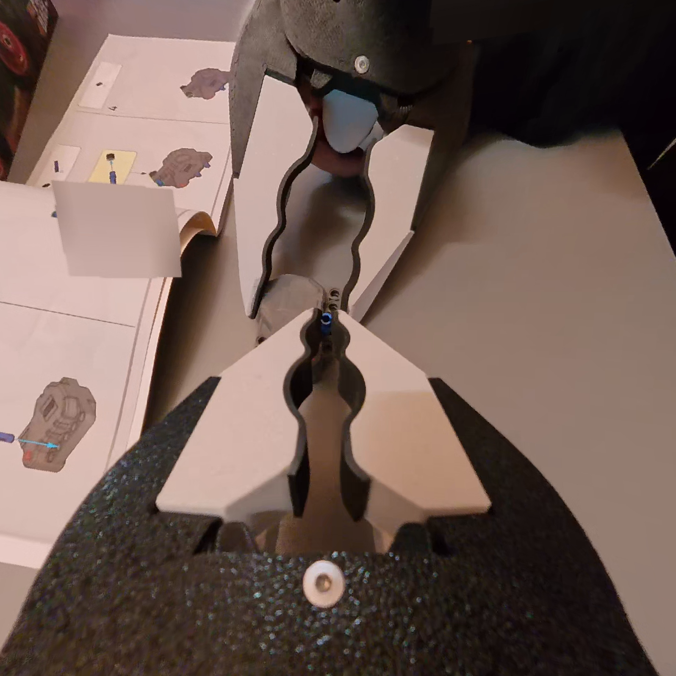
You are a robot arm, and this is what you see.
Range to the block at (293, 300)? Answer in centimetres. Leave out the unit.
16.8
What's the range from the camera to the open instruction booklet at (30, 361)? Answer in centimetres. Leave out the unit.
14.6
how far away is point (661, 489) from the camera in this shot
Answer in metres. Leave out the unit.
0.166
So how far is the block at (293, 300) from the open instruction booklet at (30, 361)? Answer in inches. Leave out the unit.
4.7
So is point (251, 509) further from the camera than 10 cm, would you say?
No
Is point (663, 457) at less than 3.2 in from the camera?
No
